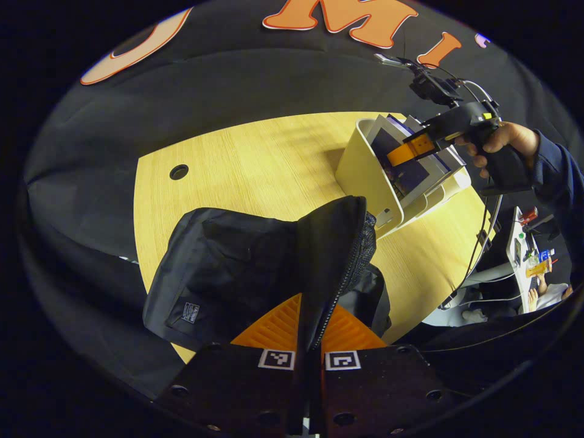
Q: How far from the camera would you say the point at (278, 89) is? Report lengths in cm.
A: 45 cm from the camera.
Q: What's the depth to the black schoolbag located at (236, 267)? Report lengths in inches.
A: Somewhere near 14 in.
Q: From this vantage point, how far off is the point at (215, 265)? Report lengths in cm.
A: That's 35 cm.
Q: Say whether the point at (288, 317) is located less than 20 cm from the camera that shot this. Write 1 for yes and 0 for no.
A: 1
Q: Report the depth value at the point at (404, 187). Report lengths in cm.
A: It's about 32 cm away.
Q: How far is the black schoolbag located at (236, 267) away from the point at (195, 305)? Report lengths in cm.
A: Around 12 cm, point to point.
